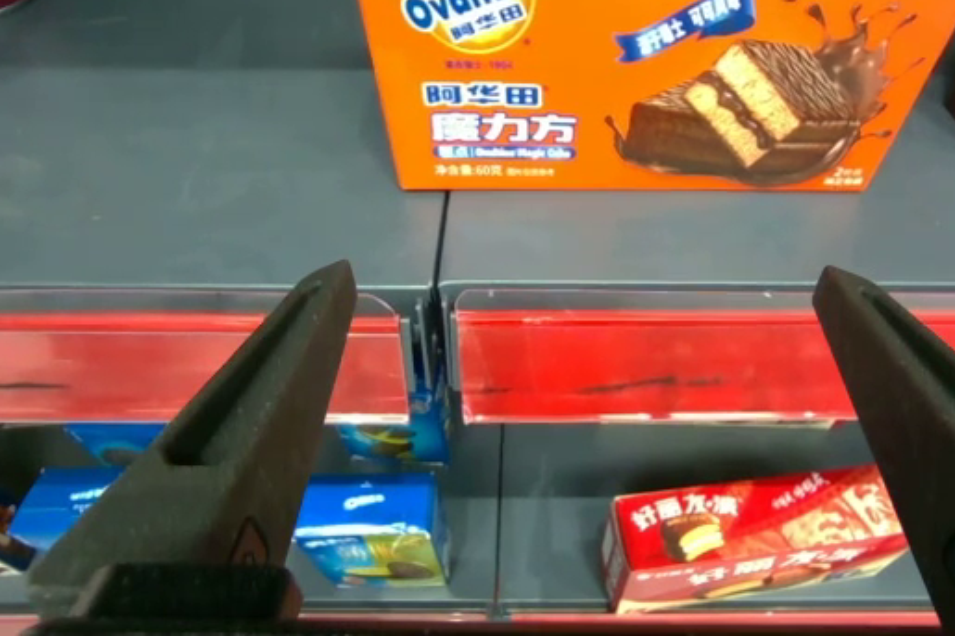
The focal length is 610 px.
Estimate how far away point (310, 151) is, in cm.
24.1
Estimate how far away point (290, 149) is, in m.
0.241
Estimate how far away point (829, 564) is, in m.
0.473
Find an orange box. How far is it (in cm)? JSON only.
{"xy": [670, 71], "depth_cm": 19.3}
